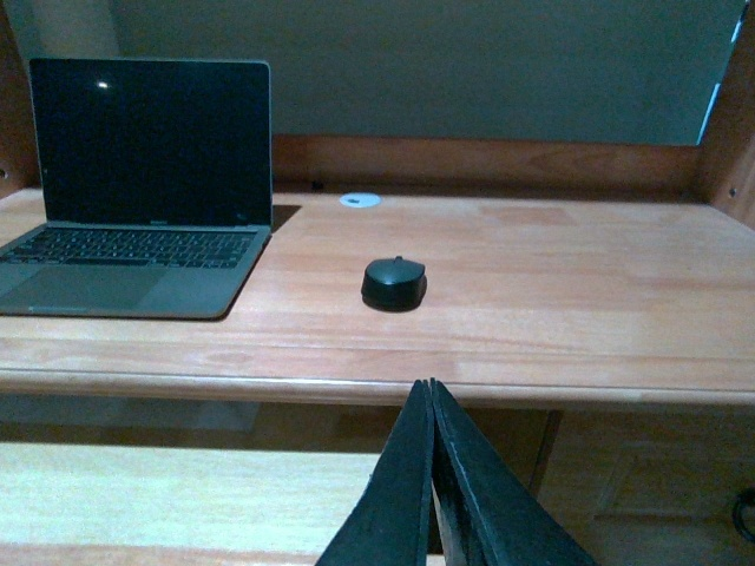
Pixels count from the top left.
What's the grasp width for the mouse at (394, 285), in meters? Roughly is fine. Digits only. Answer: 0.06
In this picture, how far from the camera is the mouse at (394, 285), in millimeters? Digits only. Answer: 437
